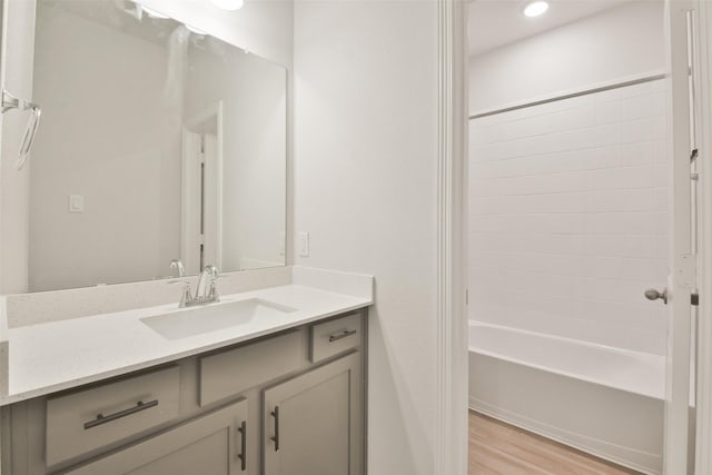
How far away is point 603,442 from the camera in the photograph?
1.72 metres

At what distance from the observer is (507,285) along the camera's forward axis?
105 inches

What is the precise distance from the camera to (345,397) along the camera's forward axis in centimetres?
135

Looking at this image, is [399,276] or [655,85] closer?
[399,276]

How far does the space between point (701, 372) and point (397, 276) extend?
925 millimetres

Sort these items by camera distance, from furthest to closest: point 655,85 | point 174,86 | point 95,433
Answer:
1. point 655,85
2. point 174,86
3. point 95,433

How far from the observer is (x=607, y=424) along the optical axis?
5.61ft

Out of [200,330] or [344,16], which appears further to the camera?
[344,16]

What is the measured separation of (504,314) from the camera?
8.78ft

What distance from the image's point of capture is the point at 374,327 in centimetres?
145

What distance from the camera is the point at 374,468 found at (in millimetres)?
1436

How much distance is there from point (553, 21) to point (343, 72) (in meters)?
1.76

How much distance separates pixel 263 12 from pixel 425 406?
1998 millimetres

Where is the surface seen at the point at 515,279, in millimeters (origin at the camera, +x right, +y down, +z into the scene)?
(1269, 336, 2625)

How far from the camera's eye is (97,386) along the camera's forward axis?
761 millimetres

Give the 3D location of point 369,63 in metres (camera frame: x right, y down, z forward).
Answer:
(0.06, -0.76, 1.45)

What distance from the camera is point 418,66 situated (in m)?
1.30

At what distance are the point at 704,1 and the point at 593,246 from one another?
1.67m

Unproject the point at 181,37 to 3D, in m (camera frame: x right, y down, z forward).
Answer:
(-0.75, -0.86, 1.43)

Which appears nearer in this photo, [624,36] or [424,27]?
[424,27]

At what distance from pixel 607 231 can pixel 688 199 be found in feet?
4.78

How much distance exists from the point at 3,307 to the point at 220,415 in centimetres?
65

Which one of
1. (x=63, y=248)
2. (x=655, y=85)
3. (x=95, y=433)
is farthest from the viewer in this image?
(x=655, y=85)
